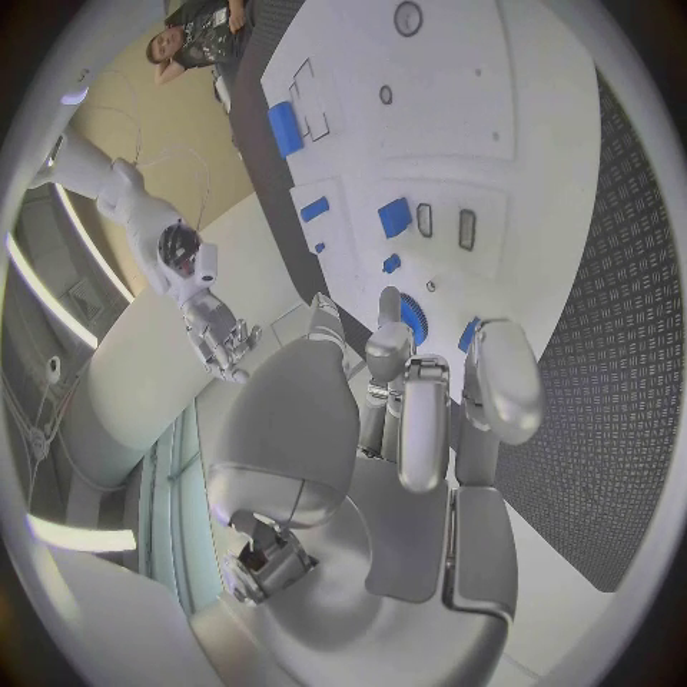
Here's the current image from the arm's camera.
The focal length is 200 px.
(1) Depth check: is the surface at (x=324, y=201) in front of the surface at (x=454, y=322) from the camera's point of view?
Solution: no
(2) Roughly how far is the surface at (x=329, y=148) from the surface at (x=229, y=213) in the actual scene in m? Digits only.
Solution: 1.387
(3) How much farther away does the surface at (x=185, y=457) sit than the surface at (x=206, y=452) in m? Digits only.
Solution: 0.458
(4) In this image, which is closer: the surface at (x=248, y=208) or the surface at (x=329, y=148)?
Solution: surface at (x=329, y=148)
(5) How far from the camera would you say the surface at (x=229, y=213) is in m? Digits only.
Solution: 1.122
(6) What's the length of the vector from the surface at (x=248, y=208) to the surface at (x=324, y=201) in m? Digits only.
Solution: 1.379
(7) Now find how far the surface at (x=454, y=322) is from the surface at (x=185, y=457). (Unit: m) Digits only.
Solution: 2.329
